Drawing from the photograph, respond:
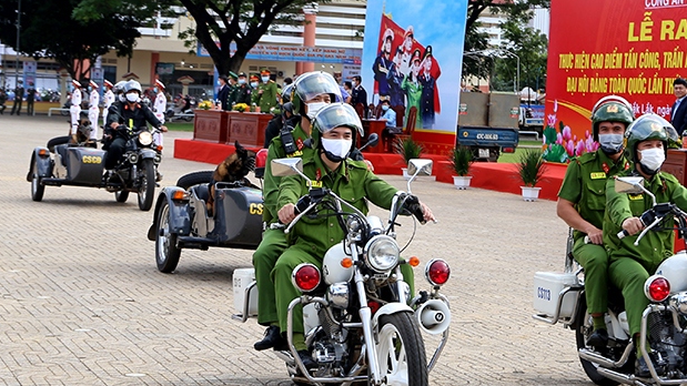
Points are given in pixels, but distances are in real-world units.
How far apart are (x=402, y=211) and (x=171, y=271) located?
580 cm

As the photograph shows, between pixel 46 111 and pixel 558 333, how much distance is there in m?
60.1

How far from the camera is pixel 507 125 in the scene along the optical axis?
39.5m

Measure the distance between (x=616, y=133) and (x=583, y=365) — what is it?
1329 millimetres

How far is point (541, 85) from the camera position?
7431 cm

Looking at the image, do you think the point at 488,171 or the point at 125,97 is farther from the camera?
the point at 488,171

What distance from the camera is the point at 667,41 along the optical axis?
2080 centimetres

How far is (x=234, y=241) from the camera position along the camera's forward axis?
11227mm

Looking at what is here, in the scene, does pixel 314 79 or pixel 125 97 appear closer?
pixel 314 79

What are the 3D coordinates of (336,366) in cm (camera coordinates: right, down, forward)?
(-3, 82, 627)

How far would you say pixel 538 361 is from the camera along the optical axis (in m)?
8.06

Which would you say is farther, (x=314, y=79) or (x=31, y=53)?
(x=31, y=53)

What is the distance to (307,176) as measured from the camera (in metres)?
6.85

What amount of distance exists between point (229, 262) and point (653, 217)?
7005 mm

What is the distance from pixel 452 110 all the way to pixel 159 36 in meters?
53.8

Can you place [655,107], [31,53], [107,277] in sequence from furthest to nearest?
[31,53], [655,107], [107,277]

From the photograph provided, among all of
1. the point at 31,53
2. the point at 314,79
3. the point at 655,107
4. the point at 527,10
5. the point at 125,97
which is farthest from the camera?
the point at 31,53

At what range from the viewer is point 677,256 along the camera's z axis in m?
6.36

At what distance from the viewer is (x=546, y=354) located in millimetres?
8306

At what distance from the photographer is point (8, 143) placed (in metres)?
34.9

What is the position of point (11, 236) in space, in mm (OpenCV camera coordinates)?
(-3453, 454, 13975)

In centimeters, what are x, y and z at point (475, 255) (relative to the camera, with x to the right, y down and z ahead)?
(141, 67, 1396)

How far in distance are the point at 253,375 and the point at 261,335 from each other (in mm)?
1241
